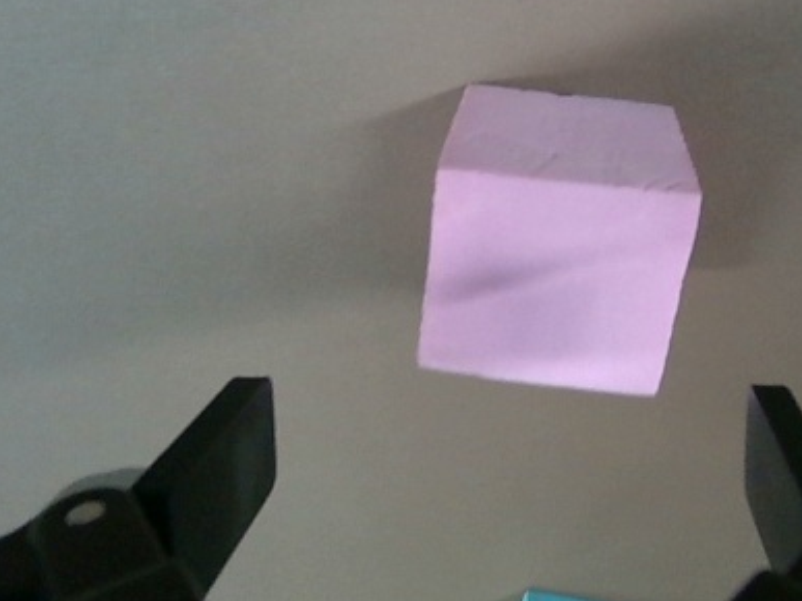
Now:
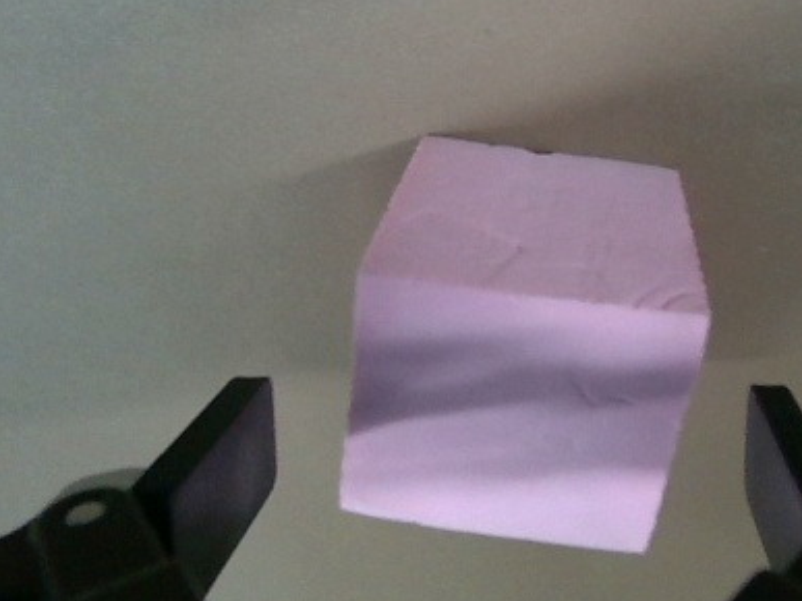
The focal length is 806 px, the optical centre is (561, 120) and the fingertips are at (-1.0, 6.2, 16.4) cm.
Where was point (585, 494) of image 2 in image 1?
[609, 344]
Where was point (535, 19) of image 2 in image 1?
out of view
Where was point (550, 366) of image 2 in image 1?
[581, 238]
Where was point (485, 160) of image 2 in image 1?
[521, 99]
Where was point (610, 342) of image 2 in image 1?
[626, 218]
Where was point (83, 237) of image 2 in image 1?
[187, 177]
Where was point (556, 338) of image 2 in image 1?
[585, 216]
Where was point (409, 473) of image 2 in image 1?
[473, 331]
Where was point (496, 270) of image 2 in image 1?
[539, 167]
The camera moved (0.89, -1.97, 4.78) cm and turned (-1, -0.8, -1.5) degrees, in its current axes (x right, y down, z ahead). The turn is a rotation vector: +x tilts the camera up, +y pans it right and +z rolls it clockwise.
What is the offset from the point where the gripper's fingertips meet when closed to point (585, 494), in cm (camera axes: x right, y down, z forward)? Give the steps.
Same point in image 1: (609, 344)
Lens distortion: small
With the camera's turn undone = (609, 344) rotated by (1, 0.8, 1.5) degrees = (614, 330)
Shift in y = 330 - 494 = -164 px
Pixels from centre = 330 - 120 = 210 px
Depth = (focal length * move down - pixels from centre * move ahead) / shift = (806 * (-1.97) - 210 * 4.78) / (-164) = (-1587.82 - 1003.8) / (-164) = -2591.62 / (-164) = 15.8 cm
Right of the camera = (x - centre x) * depth / focal length = (585 - 561) * 15.8 / 806 = 0.5 cm
Down from the camera = (y - centre y) * depth / focal length = (494 - 120) * 15.8 / 806 = 7.3 cm
Offset = (right, down, depth) - fingertips = (0.5, 7.3, 15.8) - (-1.0, 6.2, 16.4) = (1.5, 1.1, -0.6) cm
Is that point where the fingertips would close? maybe
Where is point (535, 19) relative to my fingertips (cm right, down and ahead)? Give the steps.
Same point in image 1: out of view, so can't triangulate
Estimated depth ≈ 18.3 cm
Right of the camera = (x - centre x) * depth / focal length = (535 - 561) * 18.3 / 806 = -0.6 cm
Down from the camera = (y - centre y) * depth / focal length = (19 - 120) * 18.3 / 806 = -2.3 cm
Offset = (right, down, depth) - fingertips = (-0.6, -2.3, 18.3) - (-1.0, 6.2, 16.4) = (0.4, -8.5, 1.9) cm
Is that point where the fingertips would close? no
